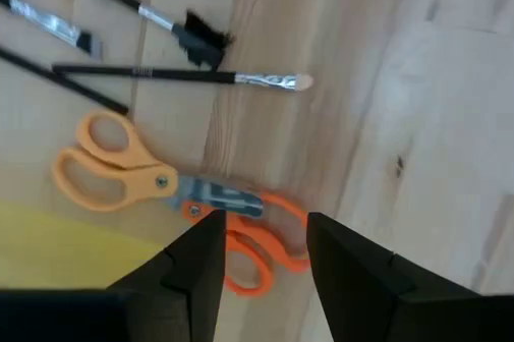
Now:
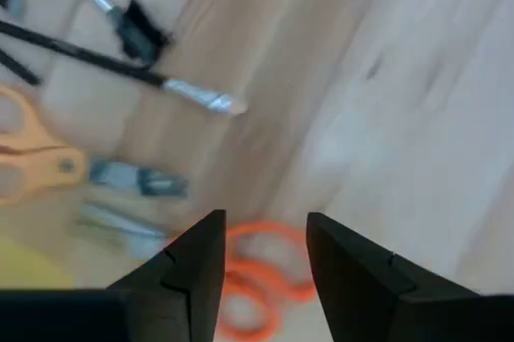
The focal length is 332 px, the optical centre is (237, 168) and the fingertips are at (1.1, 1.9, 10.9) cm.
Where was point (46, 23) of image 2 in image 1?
[123, 55]
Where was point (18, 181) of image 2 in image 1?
[131, 193]
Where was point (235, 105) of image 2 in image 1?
[300, 83]
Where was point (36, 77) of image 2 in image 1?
[123, 106]
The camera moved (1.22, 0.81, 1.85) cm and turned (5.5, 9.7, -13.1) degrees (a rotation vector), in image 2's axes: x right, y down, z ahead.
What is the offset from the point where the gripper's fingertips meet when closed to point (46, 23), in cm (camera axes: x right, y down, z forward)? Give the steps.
In image 1: (123, 55)
Lens distortion: small
Corrected for the turn = (123, 55) rotated by (-5.5, -9.7, 13.1) degrees = (88, 53)
Disparity in x = 88 - 46 = 42 px
Pixels from centre = 88 - 237 = -149 px
Depth = (focal length * move right - pixels from centre * move ahead) / disparity = (332 * 1.22 - (-149) * 1.85) / 42 = (405.04 - (-275.65)) / 42 = 680.69 / 42 = 16.2 cm
Right of the camera = (x - centre x) * depth / focal length = (46 - 237) * 16.2 / 332 = -9.3 cm
Down from the camera = (y - centre y) * depth / focal length = (23 - 168) * 16.2 / 332 = -7.1 cm
From the fingertips = (right, down, depth) - fingertips = (-9.3, -7.1, 16.2) - (1.1, 1.9, 10.9) = (-10.4, -9.0, 5.3) cm
Would the fingertips close on that exact spot? no
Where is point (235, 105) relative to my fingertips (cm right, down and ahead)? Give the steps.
In image 1: (300, 83)
Lens distortion: small
Corrected for the turn = (300, 83) rotated by (-5.5, -9.7, 13.1) degrees = (256, 127)
Disparity in y = 127 - 105 = 22 px
Pixels from centre = 127 - 168 = -41 px
Depth = (focal length * move down - pixels from centre * move ahead) / disparity = (332 * 0.81 - (-41) * 1.85) / 22 = (268.92 - (-75.85)) / 22 = 344.77 / 22 = 15.7 cm
Right of the camera = (x - centre x) * depth / focal length = (235 - 237) * 15.7 / 332 = -0.1 cm
Down from the camera = (y - centre y) * depth / focal length = (105 - 168) * 15.7 / 332 = -3.0 cm
From the fingertips = (right, down, depth) - fingertips = (-0.1, -3.0, 15.7) - (1.1, 1.9, 10.9) = (-1.2, -4.9, 4.8) cm
Would the fingertips close on that exact spot? no
